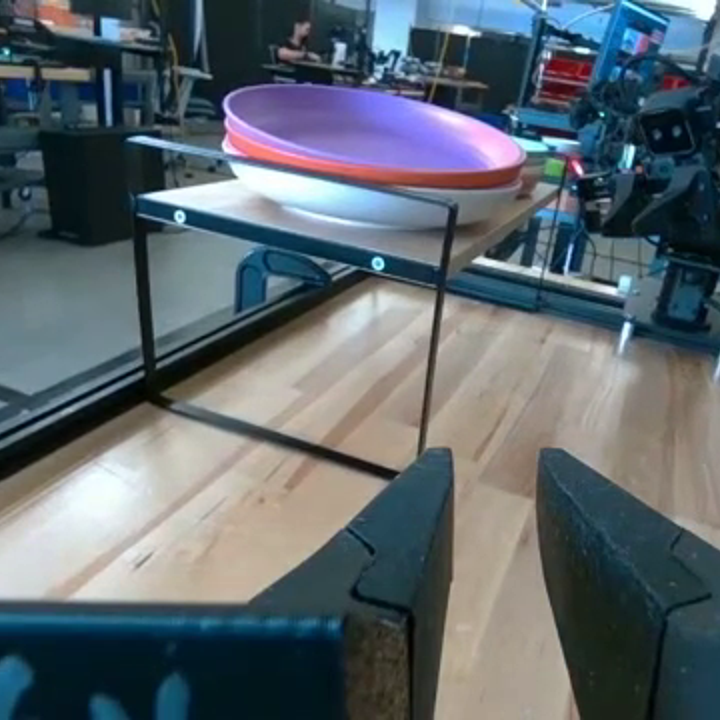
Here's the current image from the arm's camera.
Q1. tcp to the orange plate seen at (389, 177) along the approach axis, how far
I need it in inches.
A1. 10.6

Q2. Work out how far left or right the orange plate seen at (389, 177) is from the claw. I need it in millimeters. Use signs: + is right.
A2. -41

